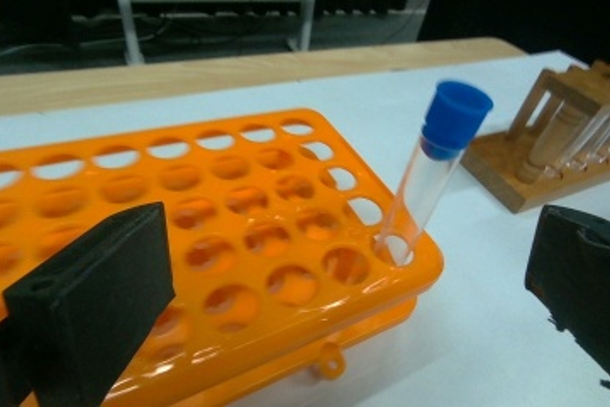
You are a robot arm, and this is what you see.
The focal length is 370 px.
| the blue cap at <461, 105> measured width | 1.5 centimeters. |
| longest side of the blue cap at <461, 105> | 2.2 centimeters. |
